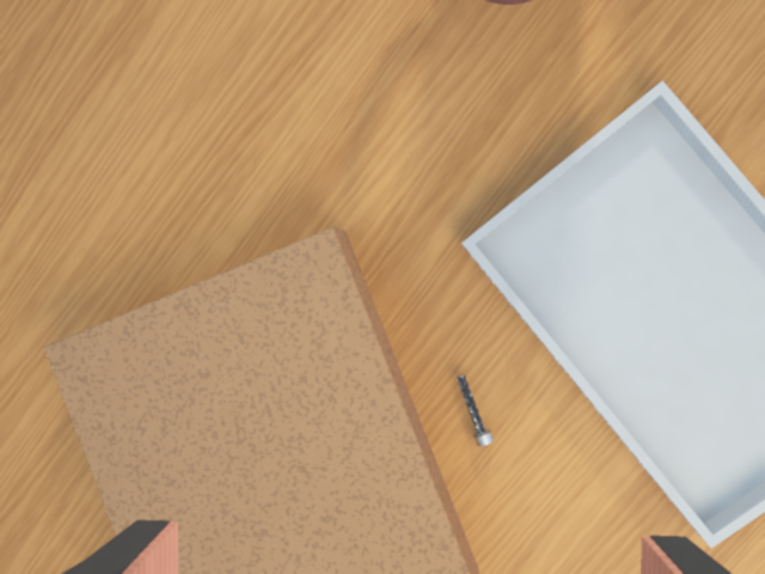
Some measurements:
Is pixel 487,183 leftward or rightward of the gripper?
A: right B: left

A: right

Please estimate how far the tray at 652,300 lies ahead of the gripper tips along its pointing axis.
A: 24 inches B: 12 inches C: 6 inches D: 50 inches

C: 6 inches

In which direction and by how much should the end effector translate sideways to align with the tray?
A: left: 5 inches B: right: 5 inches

B: right: 5 inches

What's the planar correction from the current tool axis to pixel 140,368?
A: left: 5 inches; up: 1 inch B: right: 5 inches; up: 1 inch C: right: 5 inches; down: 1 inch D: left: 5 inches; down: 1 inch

A: left: 5 inches; up: 1 inch

